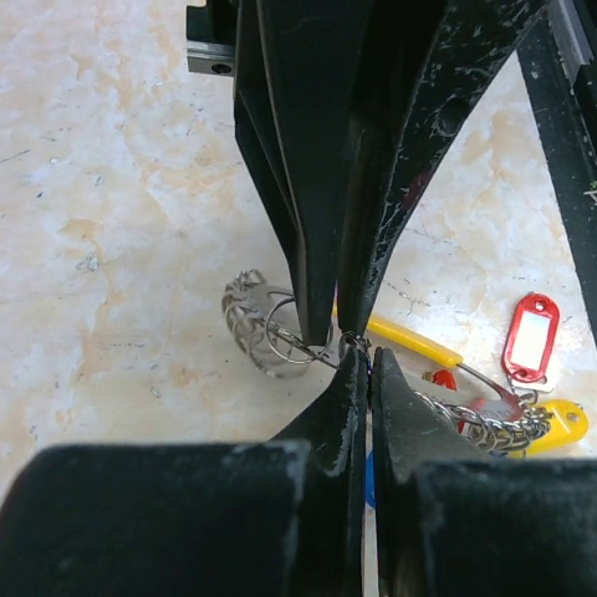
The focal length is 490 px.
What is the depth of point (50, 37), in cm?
34.4
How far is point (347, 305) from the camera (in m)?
0.148
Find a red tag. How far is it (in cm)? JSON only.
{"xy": [535, 320], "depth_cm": 25.0}
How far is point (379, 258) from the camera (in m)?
0.136
